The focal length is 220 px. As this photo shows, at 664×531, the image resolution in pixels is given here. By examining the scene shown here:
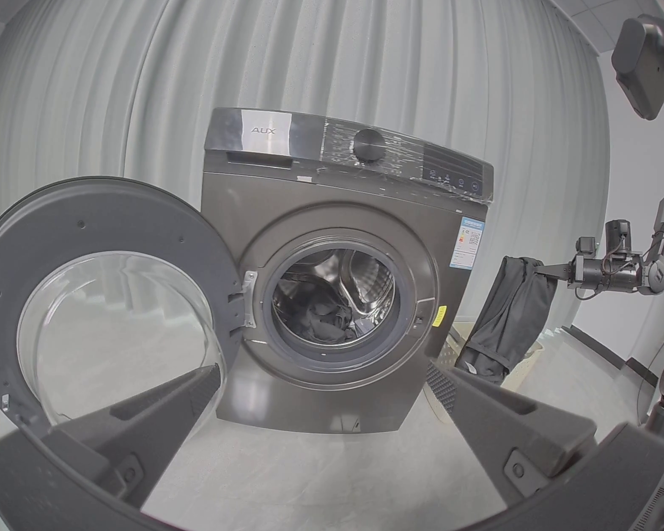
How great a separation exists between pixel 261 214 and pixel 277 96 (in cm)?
70.3

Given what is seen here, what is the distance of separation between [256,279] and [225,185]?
0.636 ft

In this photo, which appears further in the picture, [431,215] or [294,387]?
[294,387]

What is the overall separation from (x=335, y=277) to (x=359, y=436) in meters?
0.550

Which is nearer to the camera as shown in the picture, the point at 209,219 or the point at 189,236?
the point at 189,236

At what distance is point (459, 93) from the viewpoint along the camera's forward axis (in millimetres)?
784

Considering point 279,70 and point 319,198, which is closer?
point 319,198

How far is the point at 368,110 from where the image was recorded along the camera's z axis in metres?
0.797

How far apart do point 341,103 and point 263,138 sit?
26.20 inches

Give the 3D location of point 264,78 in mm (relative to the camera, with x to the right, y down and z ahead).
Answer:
(-263, -752, 680)

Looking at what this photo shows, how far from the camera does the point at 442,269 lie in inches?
17.83

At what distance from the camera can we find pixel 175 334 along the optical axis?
0.282m

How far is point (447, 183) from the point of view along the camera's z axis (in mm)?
383

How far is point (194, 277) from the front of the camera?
11.60 inches

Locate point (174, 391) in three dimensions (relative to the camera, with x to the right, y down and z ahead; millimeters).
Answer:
(-57, 47, 63)

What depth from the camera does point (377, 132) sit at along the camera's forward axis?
0.342m

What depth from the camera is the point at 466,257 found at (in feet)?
1.472
